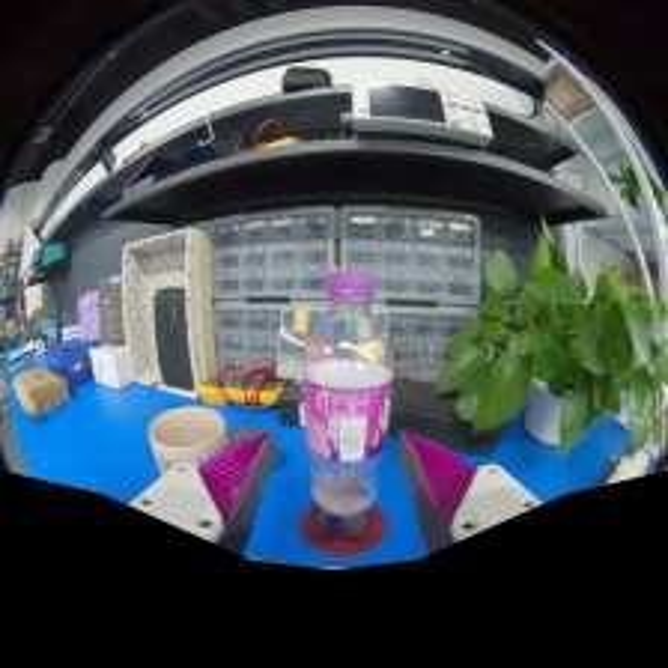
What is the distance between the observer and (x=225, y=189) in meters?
0.468

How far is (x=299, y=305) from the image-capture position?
1.557 ft

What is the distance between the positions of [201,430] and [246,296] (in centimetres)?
31.1

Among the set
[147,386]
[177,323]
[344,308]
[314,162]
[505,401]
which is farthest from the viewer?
[147,386]

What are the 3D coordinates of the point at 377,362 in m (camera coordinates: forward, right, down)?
(0.155, 0.025, 0.018)

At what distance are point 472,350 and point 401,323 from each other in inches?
7.06

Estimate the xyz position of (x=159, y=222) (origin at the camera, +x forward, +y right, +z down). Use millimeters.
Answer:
(612, -542, -342)

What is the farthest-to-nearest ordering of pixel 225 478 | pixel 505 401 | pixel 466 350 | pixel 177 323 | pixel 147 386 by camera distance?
pixel 147 386 > pixel 177 323 > pixel 466 350 > pixel 505 401 > pixel 225 478

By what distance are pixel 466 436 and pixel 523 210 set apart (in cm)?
58.3

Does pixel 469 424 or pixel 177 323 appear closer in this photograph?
pixel 469 424

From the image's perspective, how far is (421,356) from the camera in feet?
1.627

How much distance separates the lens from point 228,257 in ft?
1.661

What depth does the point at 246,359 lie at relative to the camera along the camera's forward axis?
0.551 meters

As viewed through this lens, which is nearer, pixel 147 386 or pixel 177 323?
pixel 177 323

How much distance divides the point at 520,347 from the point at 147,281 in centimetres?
77.0

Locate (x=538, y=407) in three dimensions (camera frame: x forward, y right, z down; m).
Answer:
(0.314, 0.333, 0.121)

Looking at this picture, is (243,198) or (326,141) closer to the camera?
(326,141)

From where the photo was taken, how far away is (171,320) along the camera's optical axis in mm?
456

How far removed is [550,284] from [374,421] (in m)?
0.273

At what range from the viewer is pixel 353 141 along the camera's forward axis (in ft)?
1.005

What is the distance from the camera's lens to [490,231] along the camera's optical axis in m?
0.574

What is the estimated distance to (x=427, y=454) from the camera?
0.410 ft

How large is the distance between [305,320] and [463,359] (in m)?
0.274
